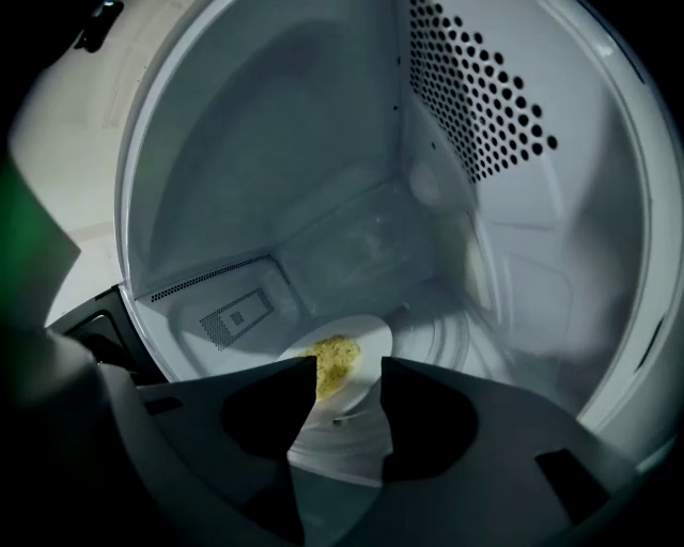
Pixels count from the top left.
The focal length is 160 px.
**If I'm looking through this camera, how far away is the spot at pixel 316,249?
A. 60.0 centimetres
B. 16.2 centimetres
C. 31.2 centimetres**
C

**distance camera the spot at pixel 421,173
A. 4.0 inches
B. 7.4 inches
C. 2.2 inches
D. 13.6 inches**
A

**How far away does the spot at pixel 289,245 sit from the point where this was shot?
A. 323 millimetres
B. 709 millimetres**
A

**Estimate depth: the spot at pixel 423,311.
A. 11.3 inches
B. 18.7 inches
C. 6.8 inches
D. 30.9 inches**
C

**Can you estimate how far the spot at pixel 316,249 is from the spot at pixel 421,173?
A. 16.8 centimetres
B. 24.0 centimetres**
B

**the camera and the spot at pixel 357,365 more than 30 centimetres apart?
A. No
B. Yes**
A

